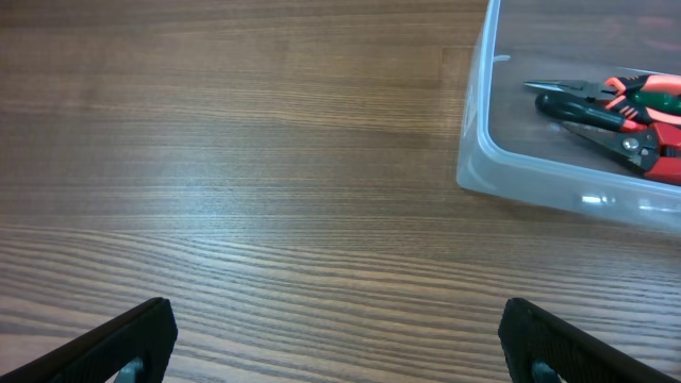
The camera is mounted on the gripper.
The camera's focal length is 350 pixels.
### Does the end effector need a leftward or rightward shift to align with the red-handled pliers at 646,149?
Right

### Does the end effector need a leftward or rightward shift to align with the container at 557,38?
Right

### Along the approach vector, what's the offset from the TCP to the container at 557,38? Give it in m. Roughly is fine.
~0.32 meters

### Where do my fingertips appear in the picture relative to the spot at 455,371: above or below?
Above

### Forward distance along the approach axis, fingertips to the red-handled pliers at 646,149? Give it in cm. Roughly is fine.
~22 centimeters

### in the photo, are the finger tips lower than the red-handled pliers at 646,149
Yes

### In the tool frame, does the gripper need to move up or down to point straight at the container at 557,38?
Up

